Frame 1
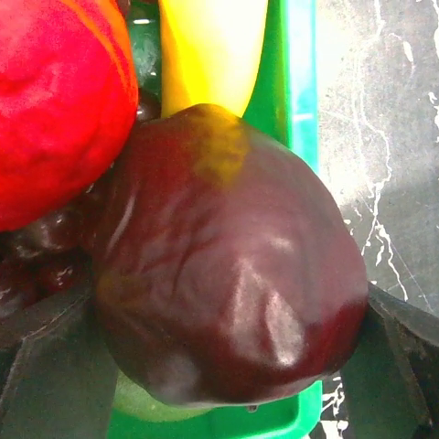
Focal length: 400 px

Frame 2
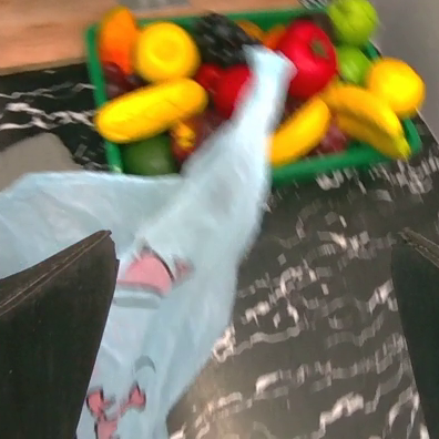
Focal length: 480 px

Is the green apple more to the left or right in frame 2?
Right
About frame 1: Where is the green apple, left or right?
Left
